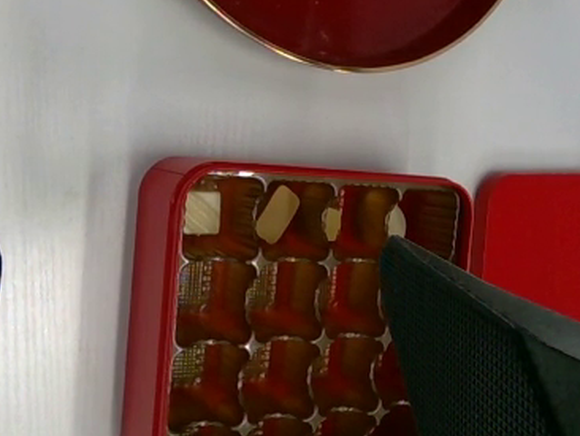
To put the red box at (558, 240) at the image centre by turning the camera, should the camera turn left or right?
=> Right.
Which vertical edge of the frame is not the closest one to the red box at (558, 240), left or right?
=> Left.
